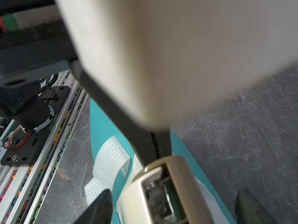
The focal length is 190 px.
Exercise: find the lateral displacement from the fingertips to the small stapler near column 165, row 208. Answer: Left: 0.4 centimetres.
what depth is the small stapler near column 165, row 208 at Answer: ~7.7 centimetres.
